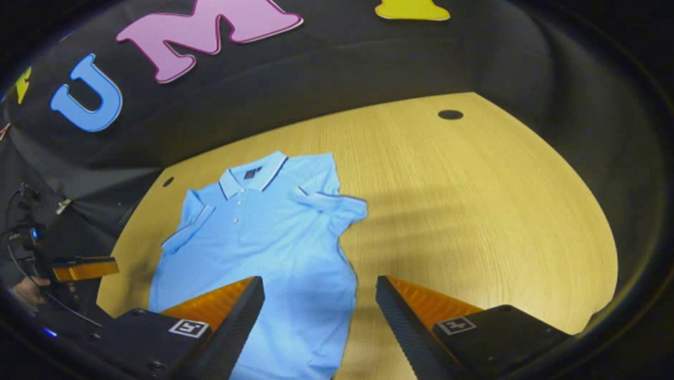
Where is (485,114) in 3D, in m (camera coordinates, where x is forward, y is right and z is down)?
(0.428, 0.350, -0.196)

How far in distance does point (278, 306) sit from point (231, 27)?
569mm

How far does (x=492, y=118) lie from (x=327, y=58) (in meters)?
0.399

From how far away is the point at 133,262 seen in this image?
0.419 metres

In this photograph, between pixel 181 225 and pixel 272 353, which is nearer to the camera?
pixel 272 353

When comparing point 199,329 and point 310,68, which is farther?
point 310,68

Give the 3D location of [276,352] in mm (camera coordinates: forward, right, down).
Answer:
(213, -69, 231)

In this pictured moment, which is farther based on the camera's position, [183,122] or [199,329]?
[183,122]

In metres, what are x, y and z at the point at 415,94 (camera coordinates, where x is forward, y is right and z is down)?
(0.553, 0.220, -0.293)

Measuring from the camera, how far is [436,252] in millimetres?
257

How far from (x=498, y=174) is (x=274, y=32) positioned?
1.681 ft

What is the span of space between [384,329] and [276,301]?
14.8cm

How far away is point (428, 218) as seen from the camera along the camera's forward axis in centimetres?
29.6

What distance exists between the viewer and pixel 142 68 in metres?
0.318

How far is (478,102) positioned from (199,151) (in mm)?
859

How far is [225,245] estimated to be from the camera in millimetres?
376

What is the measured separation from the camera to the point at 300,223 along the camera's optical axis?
36.0 cm

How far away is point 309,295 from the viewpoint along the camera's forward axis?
26.8cm

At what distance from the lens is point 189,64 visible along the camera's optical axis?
36.6cm

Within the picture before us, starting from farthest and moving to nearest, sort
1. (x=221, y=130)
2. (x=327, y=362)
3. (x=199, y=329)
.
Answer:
(x=221, y=130), (x=327, y=362), (x=199, y=329)

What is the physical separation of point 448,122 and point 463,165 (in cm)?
15.8

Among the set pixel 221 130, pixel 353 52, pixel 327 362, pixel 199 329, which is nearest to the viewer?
pixel 199 329

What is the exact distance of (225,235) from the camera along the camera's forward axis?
0.394 metres
